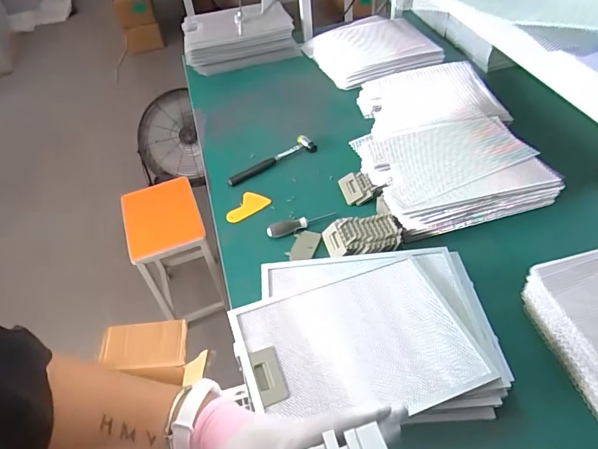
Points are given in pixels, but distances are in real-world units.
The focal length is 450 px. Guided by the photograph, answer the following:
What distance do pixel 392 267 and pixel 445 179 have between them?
0.895 ft

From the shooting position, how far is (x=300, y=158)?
3.714 ft

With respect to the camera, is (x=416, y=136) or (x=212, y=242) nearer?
(x=416, y=136)

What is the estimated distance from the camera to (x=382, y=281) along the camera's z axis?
2.488 feet

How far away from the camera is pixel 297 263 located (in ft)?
2.683

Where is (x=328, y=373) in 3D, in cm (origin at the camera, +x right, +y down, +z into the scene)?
(4.5, 22.5, 68.1)

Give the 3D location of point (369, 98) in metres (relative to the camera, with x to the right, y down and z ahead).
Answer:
(0.193, -0.344, 1.226)

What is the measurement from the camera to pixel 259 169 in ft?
3.753

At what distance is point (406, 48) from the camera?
1.293 meters

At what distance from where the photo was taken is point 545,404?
680 mm

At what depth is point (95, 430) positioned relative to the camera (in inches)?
15.51

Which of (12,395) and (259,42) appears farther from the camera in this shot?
(259,42)

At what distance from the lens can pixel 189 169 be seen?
2130mm

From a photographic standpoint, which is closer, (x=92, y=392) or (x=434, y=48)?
(x=92, y=392)

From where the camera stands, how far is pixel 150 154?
2.064 m

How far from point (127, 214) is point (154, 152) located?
1.886 feet

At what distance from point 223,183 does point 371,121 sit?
1.616 ft

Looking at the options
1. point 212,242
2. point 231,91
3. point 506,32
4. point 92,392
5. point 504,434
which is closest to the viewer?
point 92,392

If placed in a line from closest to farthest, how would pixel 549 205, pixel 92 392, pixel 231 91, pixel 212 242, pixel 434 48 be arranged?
pixel 92 392 → pixel 549 205 → pixel 434 48 → pixel 231 91 → pixel 212 242

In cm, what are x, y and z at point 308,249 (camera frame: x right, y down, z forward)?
(2.0, 5.2, 92.5)

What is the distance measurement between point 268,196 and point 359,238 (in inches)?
11.16

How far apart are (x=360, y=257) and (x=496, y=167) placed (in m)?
0.369

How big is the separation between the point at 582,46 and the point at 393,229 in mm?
466
